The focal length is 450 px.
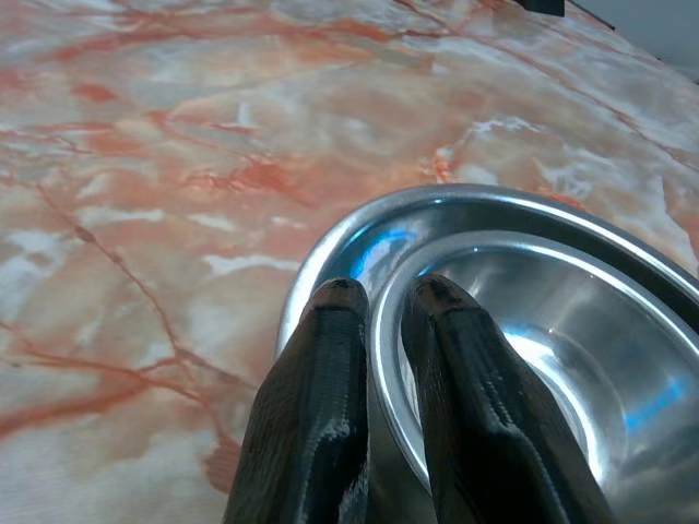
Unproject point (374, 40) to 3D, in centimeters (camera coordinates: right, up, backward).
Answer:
(1.8, 20.7, -41.6)

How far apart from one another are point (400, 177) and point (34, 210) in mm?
186

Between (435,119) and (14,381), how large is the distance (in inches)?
11.31

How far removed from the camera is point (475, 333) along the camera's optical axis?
0.231 feet

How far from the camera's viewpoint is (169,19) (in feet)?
1.208

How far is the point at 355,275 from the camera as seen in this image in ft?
0.556

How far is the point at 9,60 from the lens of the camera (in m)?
0.280

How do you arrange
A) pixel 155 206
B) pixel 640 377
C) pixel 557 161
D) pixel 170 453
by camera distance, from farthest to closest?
1. pixel 557 161
2. pixel 155 206
3. pixel 640 377
4. pixel 170 453

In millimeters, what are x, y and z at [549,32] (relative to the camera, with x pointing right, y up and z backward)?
(246, 287, -556)

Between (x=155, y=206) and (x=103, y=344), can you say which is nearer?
(x=103, y=344)

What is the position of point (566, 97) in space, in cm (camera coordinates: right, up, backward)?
(19.6, 15.1, -40.9)

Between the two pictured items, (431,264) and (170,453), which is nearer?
(170,453)

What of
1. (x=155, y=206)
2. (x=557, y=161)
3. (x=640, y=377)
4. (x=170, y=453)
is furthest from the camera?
(x=557, y=161)

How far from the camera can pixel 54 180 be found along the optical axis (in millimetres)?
212

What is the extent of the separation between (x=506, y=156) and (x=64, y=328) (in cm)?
27.5

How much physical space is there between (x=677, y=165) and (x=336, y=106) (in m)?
0.275

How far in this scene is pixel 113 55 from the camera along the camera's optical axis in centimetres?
30.8

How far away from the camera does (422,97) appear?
0.349 metres

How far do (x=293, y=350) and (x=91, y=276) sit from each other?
144mm

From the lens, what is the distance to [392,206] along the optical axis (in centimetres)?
17.9

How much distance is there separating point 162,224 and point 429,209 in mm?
123

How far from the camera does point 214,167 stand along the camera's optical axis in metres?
0.241
